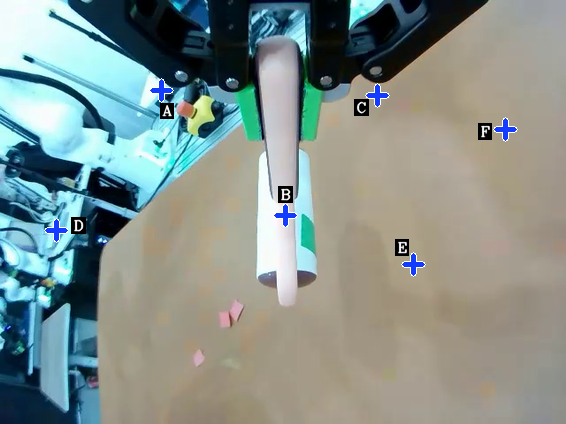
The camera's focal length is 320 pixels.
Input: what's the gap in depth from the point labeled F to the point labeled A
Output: roughly 852 millimeters
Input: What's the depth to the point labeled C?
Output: roughly 350 millimeters
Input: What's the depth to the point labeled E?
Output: roughly 268 millimeters
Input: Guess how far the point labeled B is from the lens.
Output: roughly 170 millimeters
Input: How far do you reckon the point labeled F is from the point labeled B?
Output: roughly 224 millimeters
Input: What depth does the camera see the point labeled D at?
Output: roughly 2012 millimeters
